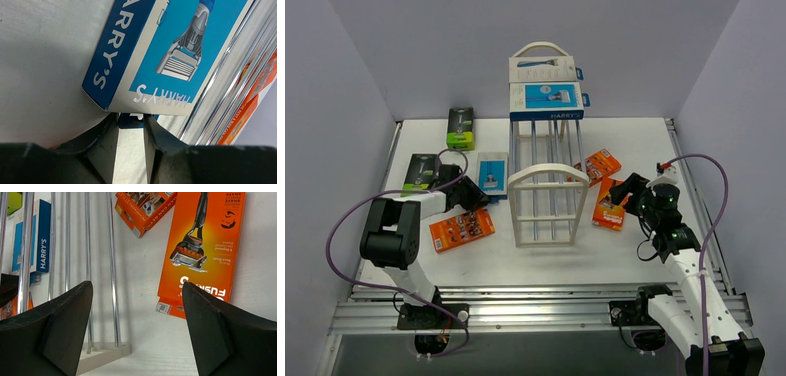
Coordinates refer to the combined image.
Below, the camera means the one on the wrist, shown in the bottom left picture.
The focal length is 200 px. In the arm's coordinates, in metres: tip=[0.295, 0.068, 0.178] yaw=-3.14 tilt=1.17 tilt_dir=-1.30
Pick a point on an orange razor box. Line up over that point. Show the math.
Orange razor box: at (204, 248)
Going straight down, the gripper lands at: (197, 292)
Error right in the picture ≈ 0.021 m
Error up in the picture ≈ 0.059 m
Picture right, in the arm's axes = (cos(yaw), sin(yaw)) = (cos(-3.14), sin(-3.14)) = (-1.000, -0.002)
Picture up, in the arm's axes = (-sin(yaw), cos(yaw)) = (0.002, -1.000)
Move = error right × picture right + error up × picture up = 0.021 × (-1.000, -0.002) + 0.059 × (0.002, -1.000) = (-0.021, -0.059) m
Goal = tip + move = (0.295, 0.068) + (-0.021, -0.059) = (0.274, 0.009) m
Distance to move = √((-0.021)² + (-0.059)²) = 0.063 m
Already lined up (within 0.02 m)? 0.063 ≥ 0.02, so no
